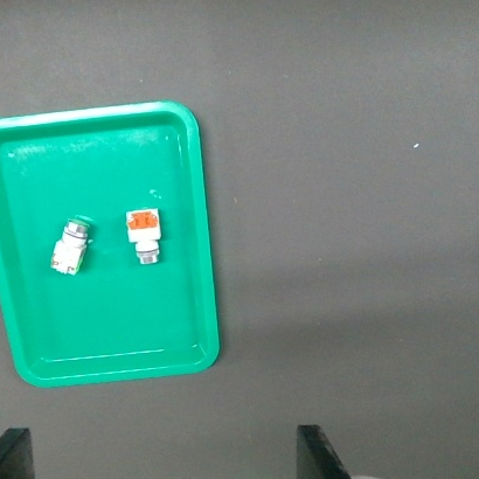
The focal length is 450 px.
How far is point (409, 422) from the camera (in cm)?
64.3
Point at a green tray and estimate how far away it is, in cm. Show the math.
Pixel: (123, 320)
Endpoints: (80, 110), (109, 380)
Apparent size = √((109 - 80)² + (380 - 110)²) = 272 px
Actual size ≈ 33.1 cm
Depth = focal length × actual size / apparent size = 450 × 33.1 / 272 = 54.8 cm
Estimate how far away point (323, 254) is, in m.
0.58
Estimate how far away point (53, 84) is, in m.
0.52
